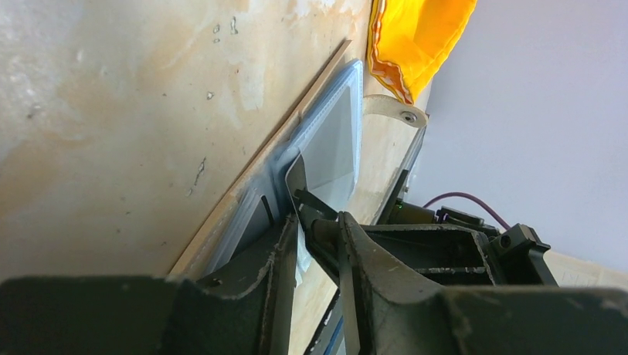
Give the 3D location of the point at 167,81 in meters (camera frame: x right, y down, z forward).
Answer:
(-0.032, -0.021, 0.072)

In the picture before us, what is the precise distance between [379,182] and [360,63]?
245 mm

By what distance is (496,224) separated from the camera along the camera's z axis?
2.567ft

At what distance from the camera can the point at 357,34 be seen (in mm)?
173

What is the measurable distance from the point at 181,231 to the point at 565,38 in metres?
0.700

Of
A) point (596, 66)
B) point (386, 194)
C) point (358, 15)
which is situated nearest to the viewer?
point (358, 15)

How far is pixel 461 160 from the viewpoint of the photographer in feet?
2.456

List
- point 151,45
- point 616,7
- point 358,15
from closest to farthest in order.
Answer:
1. point 151,45
2. point 358,15
3. point 616,7

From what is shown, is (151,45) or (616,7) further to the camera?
(616,7)

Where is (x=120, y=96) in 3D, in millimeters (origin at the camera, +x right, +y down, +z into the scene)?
(-37, -15, 63)

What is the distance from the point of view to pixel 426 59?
223 millimetres

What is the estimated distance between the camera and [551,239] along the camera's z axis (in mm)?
747

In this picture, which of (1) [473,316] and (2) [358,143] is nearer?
(1) [473,316]

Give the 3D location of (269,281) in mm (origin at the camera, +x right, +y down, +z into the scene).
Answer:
(-11, 27, 86)

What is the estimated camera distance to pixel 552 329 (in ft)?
0.100

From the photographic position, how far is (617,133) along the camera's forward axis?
1.931ft

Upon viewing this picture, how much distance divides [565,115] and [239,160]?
2.338 feet

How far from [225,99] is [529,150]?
743mm

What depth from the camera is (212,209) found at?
101 millimetres

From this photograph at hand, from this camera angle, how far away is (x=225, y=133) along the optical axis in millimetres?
96

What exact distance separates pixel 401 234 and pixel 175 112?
12.2cm

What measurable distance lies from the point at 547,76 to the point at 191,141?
70.3 centimetres
